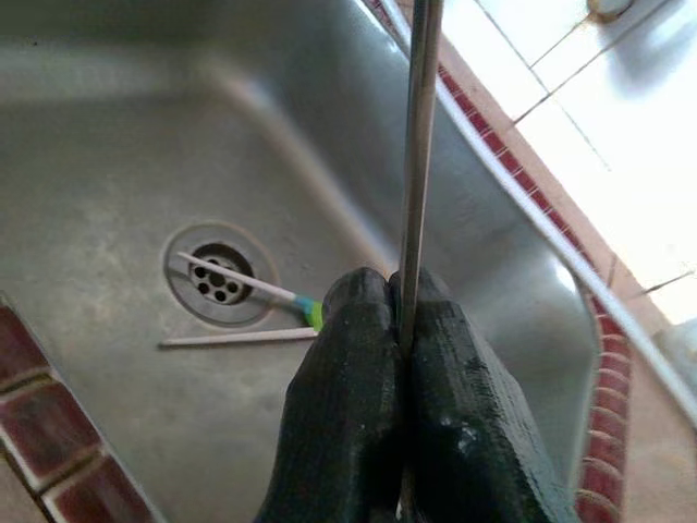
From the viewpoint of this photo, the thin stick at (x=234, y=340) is 29 centimeters away.
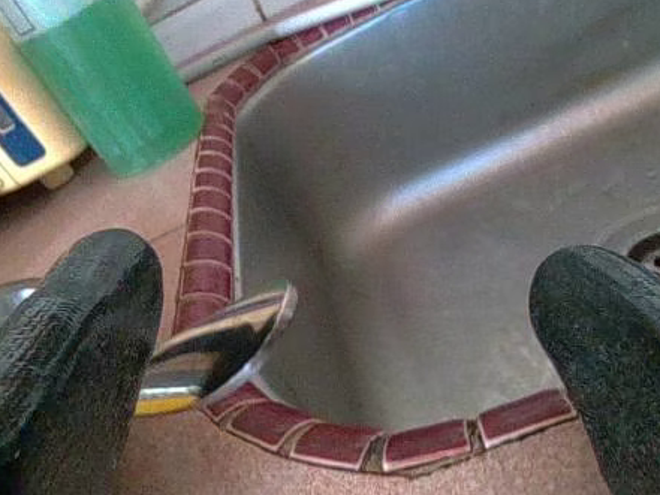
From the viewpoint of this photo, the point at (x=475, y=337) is 34 centimeters away.
